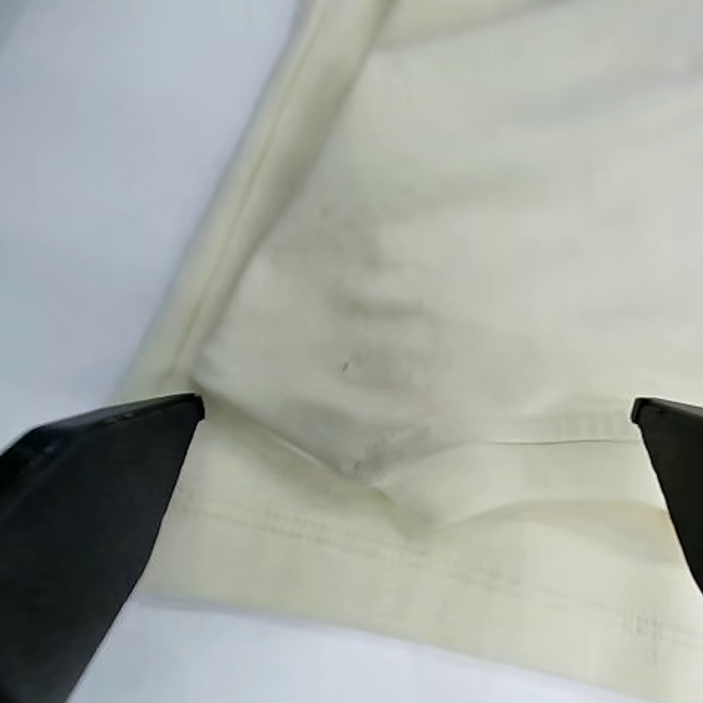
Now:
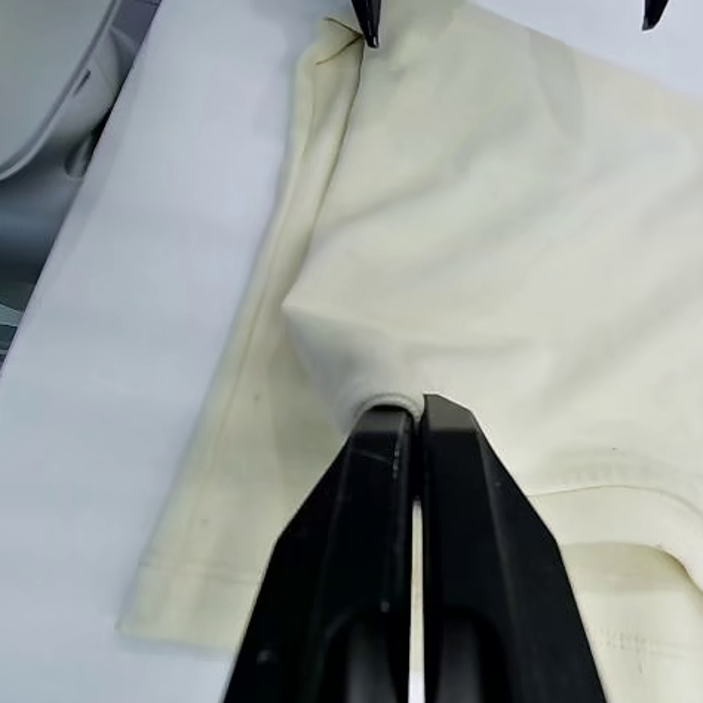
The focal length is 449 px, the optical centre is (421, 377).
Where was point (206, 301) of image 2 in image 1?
[159, 204]
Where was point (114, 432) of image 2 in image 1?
[21, 376]
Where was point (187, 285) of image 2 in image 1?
[132, 177]
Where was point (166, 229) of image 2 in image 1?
[104, 93]
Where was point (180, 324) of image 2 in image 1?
[119, 231]
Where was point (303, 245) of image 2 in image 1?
[297, 142]
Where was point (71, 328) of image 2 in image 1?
out of view
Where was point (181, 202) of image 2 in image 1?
[128, 58]
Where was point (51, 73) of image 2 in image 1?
out of view
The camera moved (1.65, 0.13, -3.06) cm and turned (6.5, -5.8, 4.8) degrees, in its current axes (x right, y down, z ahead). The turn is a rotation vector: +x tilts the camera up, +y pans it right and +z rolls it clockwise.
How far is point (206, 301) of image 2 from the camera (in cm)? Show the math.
In image 1: (159, 204)
Lens distortion: small
Without the rotation = (159, 204) rotated by (-6.5, 5.8, -4.8) degrees = (214, 286)
Parallax in y = 286 - 301 = -15 px
Pixels from centre = 286 - 377 = -91 px
Depth = (focal length · move down - pixels from centre · move ahead) / parallax = (449 · 0.13 - (-91) · (-3.06)) / (-15) = (58.37 - 278.46) / (-15) = -220.09 / (-15) = 14.7 cm
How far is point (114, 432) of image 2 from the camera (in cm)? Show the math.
In image 1: (21, 376)
Lens distortion: small
Without the rotation = (21, 376) rotated by (-6.5, 5.8, -4.8) degrees = (96, 455)
Parallax in y = 455 - 432 = 23 px
Pixels from centre = 455 - 377 = 78 px
Depth = (focal length · move down - pixels from centre · move ahead) / parallax = (449 · 0.13 - 78 · (-3.06)) / 23 = (58.37 - (-238.68)) / 23 = 297.05 / 23 = 12.9 cm
